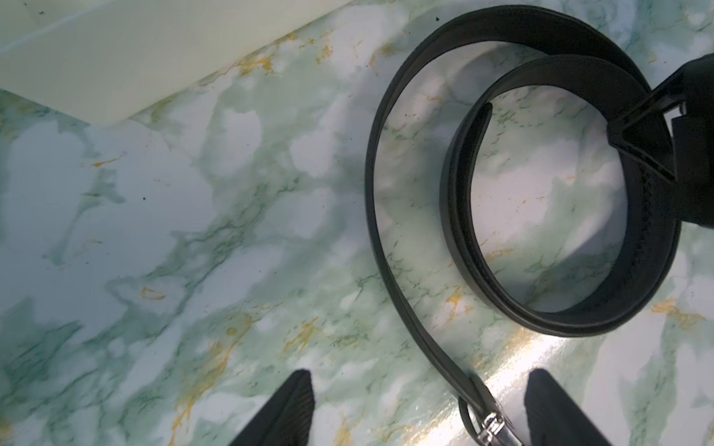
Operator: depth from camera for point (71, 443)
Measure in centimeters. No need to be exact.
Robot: About 20 centimeters.
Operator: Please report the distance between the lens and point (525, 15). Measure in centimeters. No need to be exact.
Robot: Approximately 18 centimeters.
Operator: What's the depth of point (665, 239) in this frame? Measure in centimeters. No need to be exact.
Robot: Depth: 17 centimeters.
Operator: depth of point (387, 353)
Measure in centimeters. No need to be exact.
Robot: Roughly 20 centimeters from the viewpoint.
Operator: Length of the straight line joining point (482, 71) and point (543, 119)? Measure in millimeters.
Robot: Roughly 51 millimeters in a straight line.
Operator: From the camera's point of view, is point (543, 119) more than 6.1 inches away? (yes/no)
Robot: Yes
